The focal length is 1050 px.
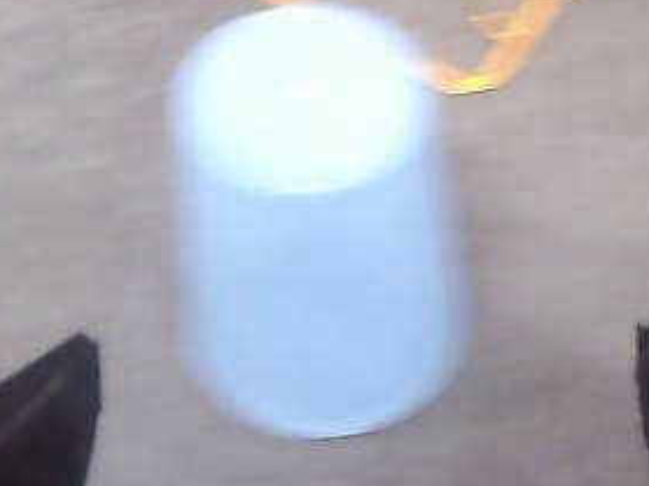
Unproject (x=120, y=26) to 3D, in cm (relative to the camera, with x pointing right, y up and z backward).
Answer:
(-7.6, 8.0, -39.1)

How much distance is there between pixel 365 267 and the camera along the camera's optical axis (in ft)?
0.822

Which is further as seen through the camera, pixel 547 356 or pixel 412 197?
pixel 547 356

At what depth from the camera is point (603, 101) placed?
1.198 feet

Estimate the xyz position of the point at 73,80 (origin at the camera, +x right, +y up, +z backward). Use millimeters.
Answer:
(-90, 58, -379)

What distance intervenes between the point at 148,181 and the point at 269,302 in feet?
0.369

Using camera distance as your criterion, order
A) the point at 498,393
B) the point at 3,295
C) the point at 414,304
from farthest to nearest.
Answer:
the point at 3,295 > the point at 498,393 > the point at 414,304

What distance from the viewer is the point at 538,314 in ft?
1.068

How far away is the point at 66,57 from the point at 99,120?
0.109 feet

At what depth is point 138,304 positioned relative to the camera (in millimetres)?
332

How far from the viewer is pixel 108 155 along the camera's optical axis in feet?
1.185

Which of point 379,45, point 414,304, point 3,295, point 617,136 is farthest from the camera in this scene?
point 617,136

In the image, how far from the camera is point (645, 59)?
0.374 m

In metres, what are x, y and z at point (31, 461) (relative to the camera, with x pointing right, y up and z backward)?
(-0.028, -0.021, -0.106)

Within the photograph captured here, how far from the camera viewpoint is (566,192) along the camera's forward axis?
13.67 inches

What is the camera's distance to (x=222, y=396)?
316mm

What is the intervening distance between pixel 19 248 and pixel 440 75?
6.07 inches

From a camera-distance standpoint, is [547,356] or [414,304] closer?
[414,304]

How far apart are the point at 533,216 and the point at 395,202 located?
0.116 m

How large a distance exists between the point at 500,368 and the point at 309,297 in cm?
8.7

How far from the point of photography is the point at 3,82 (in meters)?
0.379

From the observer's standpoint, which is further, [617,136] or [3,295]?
[617,136]

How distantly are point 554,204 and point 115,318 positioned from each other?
14.4 cm
